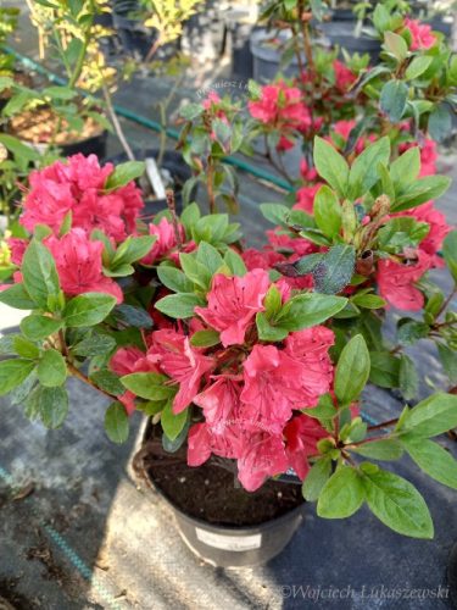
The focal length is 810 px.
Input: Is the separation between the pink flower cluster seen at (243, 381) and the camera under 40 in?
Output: yes
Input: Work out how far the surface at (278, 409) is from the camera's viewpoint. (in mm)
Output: Maybe 548 mm.
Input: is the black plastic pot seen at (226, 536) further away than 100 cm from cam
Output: no
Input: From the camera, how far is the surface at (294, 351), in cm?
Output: The surface at (294, 351) sits about 55.5 cm away.
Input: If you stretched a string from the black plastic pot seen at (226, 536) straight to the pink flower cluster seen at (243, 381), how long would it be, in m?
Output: Looks like 0.273 m.
